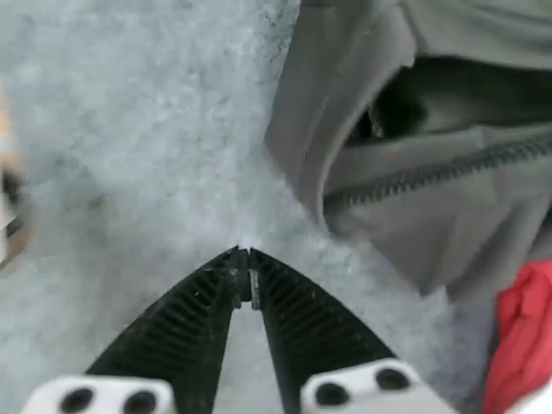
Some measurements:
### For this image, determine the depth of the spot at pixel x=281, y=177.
145mm

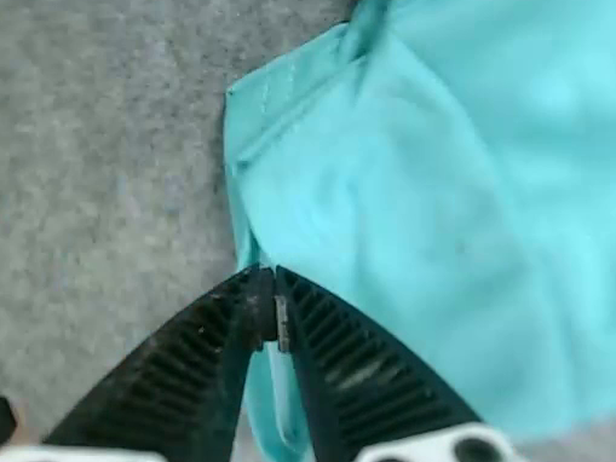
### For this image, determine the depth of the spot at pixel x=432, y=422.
87mm

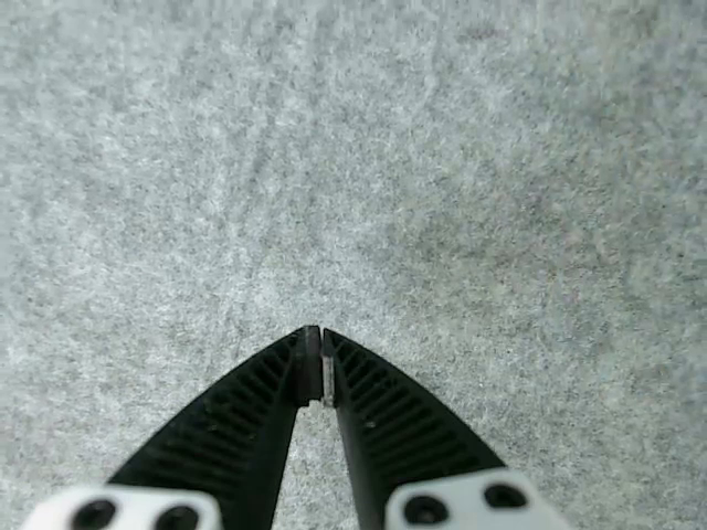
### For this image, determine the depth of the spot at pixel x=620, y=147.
152mm

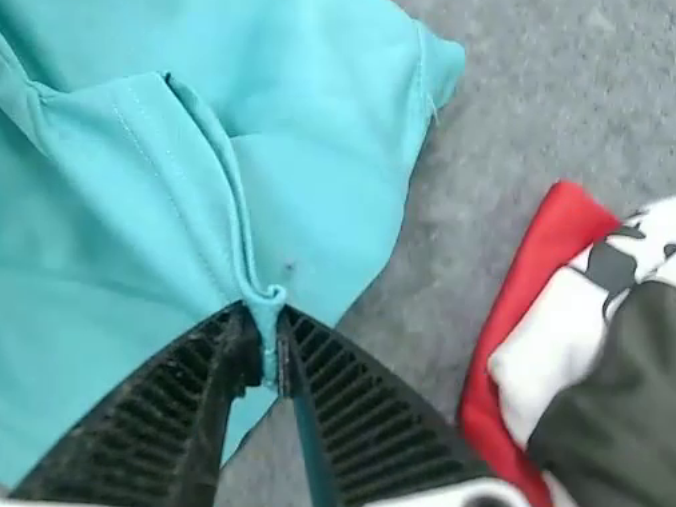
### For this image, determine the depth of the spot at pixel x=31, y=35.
205mm

